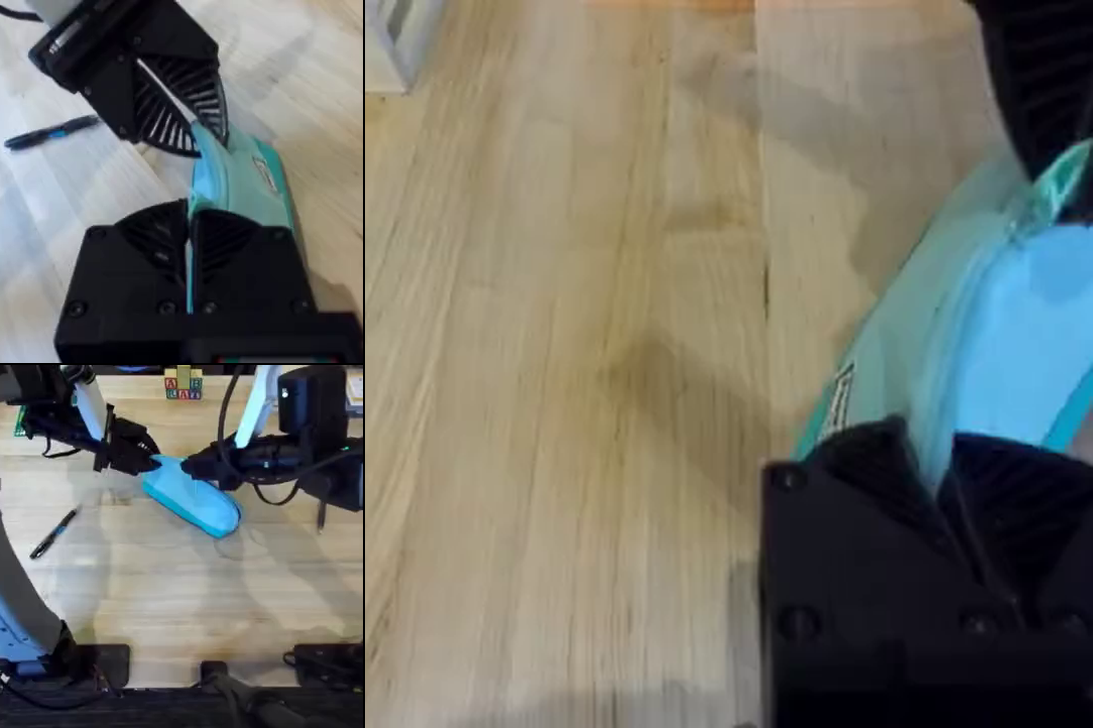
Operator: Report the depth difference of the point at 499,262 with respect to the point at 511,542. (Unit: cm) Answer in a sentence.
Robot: Seen from the camera, the point at 499,262 lies further off than the point at 511,542 by about 6.1 centimeters.
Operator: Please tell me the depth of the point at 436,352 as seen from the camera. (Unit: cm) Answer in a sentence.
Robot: Measured from the camera, the point at 436,352 is 31.6 centimeters away.
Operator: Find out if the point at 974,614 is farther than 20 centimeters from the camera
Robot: No
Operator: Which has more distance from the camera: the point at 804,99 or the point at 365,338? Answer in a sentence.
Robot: Of the pair the point at 365,338 and the point at 804,99, the one farther out is the point at 804,99.
